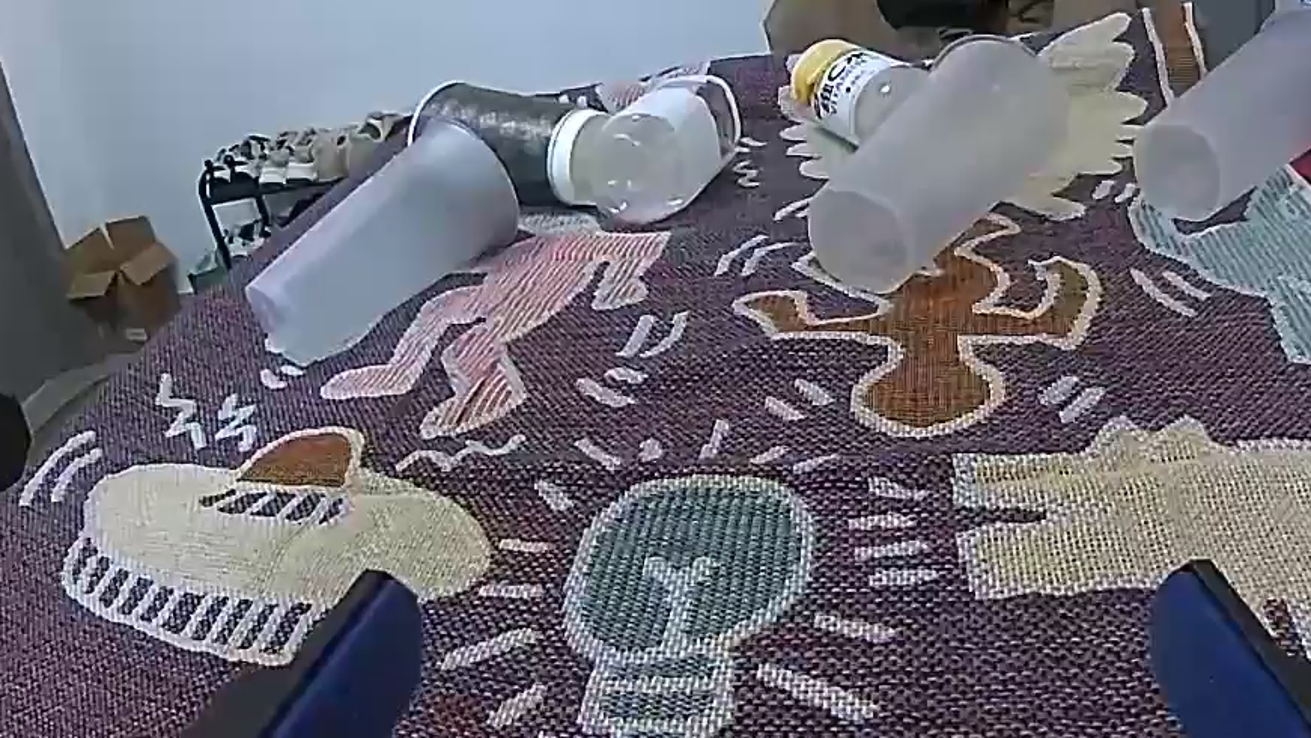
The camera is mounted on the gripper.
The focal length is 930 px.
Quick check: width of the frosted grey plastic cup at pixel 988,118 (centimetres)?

6.3

